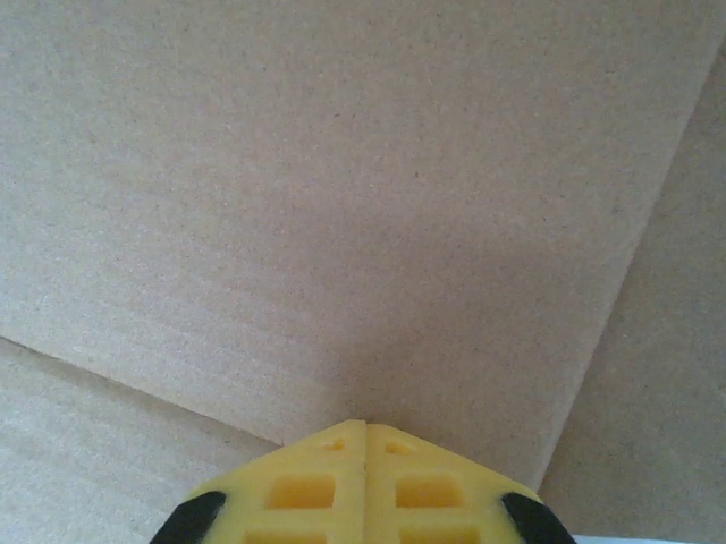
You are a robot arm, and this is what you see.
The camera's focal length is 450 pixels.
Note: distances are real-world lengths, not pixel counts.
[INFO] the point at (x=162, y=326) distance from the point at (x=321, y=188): 5 cm
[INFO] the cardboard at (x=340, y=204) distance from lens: 9 cm
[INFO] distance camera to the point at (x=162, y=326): 10 cm
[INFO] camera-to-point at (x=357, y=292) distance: 9 cm
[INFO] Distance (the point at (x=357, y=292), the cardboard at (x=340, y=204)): 2 cm
